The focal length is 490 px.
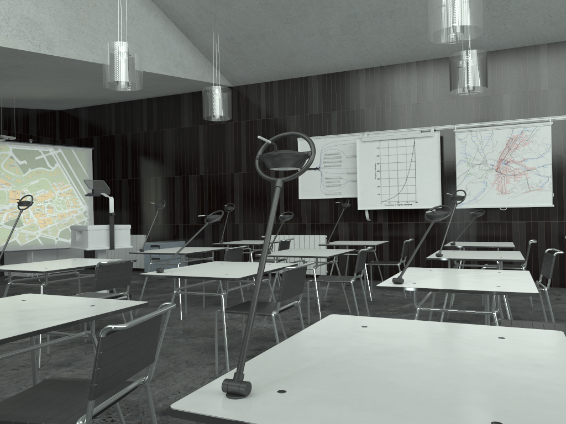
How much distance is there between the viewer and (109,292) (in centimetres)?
621

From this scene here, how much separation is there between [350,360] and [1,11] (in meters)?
4.90

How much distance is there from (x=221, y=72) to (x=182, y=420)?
6.58 metres

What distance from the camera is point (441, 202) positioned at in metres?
7.03

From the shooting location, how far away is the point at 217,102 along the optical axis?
601cm

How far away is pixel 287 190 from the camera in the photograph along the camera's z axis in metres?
8.00

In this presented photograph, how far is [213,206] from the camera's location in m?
8.56

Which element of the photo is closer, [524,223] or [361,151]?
[524,223]

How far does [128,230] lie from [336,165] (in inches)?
132

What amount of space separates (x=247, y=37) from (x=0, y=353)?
523 centimetres

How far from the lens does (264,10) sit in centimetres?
654

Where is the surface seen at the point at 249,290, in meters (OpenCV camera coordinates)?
(-0.45, 1.06, 6.66)

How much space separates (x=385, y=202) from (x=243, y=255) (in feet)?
8.60

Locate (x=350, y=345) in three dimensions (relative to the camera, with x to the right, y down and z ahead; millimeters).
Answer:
(177, 350, 1279)

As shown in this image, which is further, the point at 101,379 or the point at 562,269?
the point at 562,269

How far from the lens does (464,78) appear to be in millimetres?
4852

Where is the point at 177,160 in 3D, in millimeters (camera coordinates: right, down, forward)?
(-1918, -926, 8881)

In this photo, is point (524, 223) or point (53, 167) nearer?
point (524, 223)

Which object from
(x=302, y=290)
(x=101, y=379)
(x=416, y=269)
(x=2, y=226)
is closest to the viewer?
(x=101, y=379)

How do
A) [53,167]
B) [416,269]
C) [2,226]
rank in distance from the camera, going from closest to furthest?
[416,269]
[2,226]
[53,167]

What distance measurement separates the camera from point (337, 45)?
23.2 feet

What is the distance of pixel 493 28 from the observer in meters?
6.41

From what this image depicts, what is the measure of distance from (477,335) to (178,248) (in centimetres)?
455
